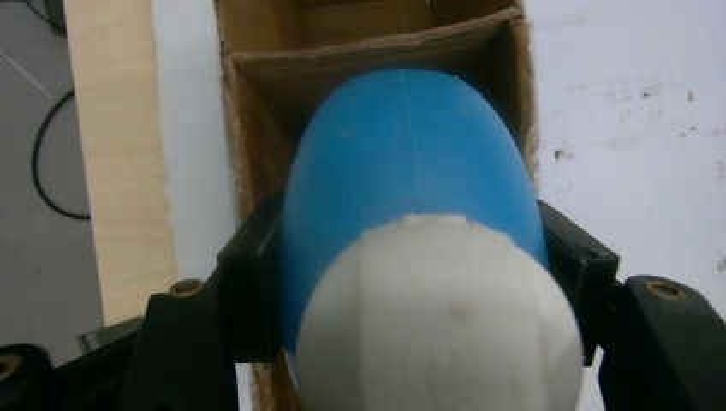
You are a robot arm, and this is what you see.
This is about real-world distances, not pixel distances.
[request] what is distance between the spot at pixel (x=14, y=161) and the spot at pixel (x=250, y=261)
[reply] 51.5 inches
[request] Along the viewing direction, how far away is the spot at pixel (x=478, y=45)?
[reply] 5.0 inches
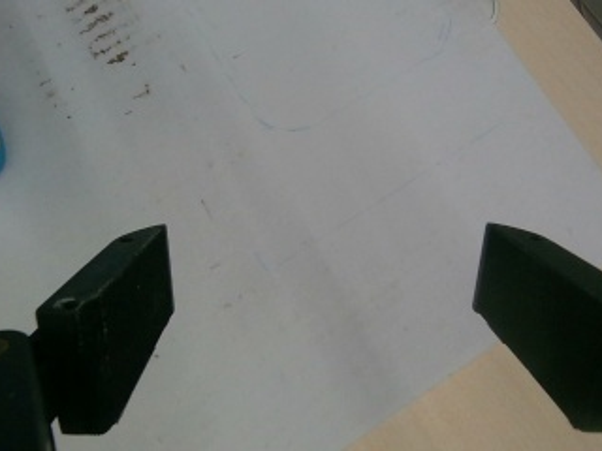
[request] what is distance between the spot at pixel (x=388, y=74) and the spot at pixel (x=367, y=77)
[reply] 0.6 inches
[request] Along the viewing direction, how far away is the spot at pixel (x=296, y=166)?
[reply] 11.3 inches
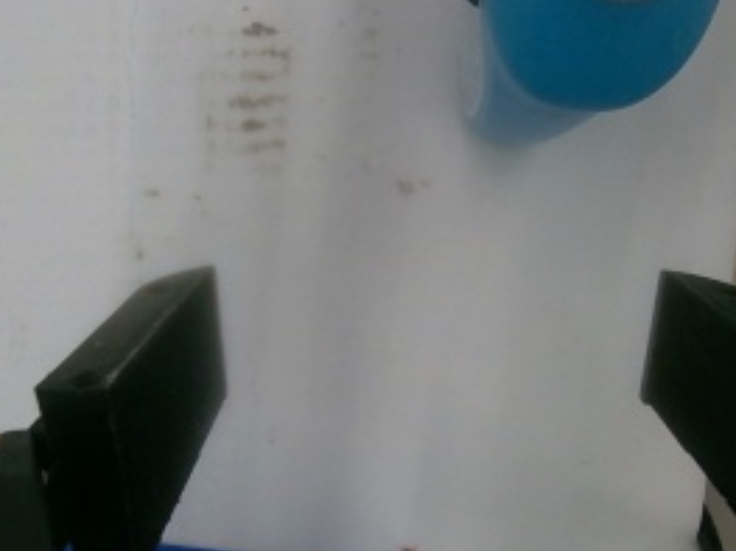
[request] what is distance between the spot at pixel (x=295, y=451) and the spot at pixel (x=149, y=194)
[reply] 5.8 inches
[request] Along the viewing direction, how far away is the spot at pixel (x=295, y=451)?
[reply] 12.2 inches
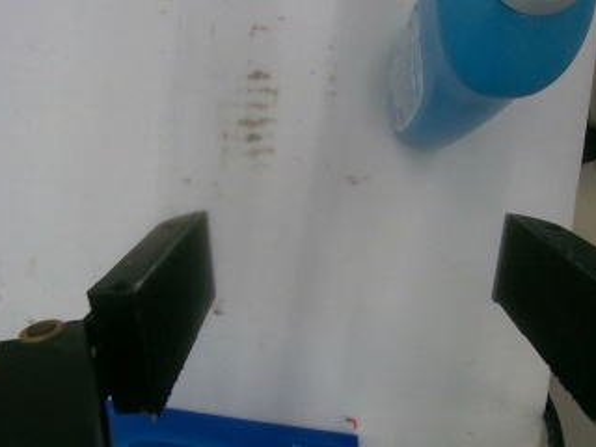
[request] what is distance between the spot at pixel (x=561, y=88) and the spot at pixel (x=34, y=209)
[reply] 15.9 inches
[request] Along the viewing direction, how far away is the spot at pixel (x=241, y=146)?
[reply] 11.9 inches
